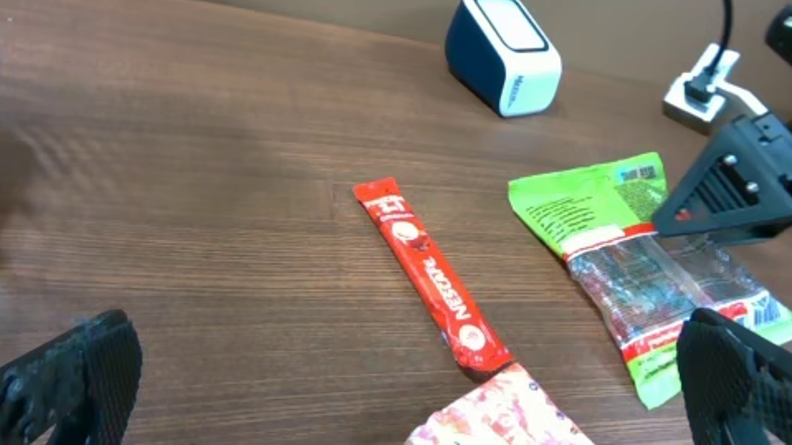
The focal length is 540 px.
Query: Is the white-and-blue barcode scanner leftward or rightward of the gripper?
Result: Right.
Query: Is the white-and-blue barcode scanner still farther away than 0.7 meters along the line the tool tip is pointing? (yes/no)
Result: No.
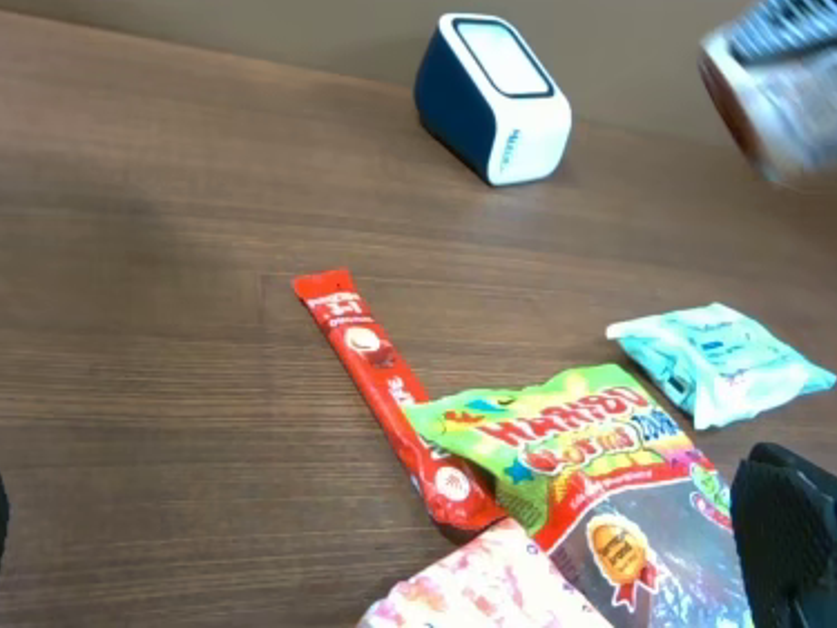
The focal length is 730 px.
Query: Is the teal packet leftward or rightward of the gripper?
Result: Right.
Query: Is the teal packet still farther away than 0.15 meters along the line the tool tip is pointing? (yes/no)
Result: Yes.
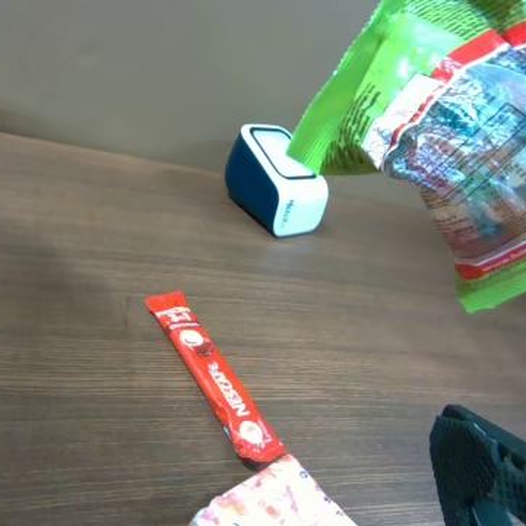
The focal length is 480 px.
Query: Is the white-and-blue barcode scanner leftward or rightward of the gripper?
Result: Right.
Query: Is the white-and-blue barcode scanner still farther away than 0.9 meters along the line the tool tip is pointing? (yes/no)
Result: No.
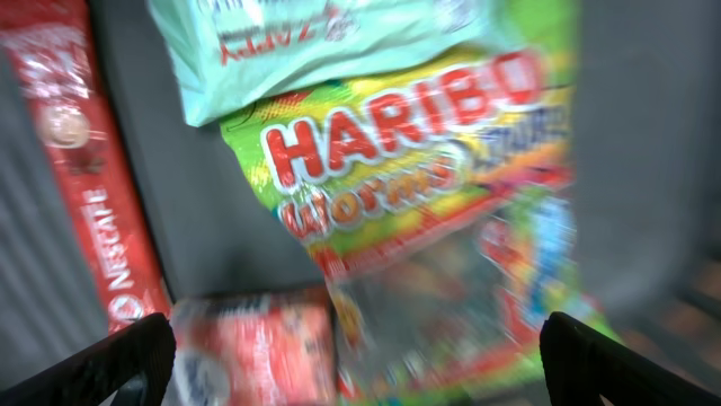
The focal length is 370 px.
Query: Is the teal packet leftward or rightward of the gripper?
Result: Left.
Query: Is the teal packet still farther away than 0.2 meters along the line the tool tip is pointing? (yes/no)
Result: No.
